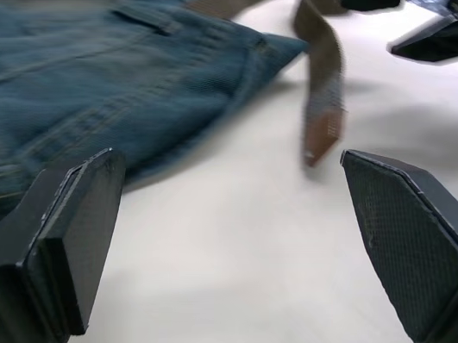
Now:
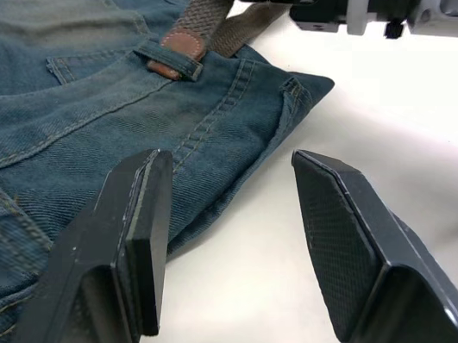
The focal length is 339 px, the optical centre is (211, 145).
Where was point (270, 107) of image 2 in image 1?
[237, 64]
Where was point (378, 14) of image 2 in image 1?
moved
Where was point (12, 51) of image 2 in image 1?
out of view
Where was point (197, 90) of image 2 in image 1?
[168, 47]
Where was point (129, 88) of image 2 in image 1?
[101, 42]
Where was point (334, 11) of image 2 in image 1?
moved
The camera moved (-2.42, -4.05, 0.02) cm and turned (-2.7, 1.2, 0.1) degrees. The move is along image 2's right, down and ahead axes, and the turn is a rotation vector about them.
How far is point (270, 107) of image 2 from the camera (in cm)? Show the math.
Match in image 1: (237, 64)
Lens distortion: small
With the camera's turn undone = (237, 64) rotated by (2.7, -1.2, -0.1) degrees = (230, 47)
Disparity in y = 47 - 107 = -60 px
Pixels from centre = 47 - 145 = -98 px
Depth = (focal length · move down - pixels from centre · move ahead) / disparity = (339 · (-4.05) - (-98) · 0.02) / (-60) = (-1372.95 - (-1.96)) / (-60) = -1370.99 / (-60) = 22.8 cm
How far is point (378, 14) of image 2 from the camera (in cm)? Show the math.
Match in image 1: it moved, so can't triangulate
Estimated depth ≈ 19.4 cm
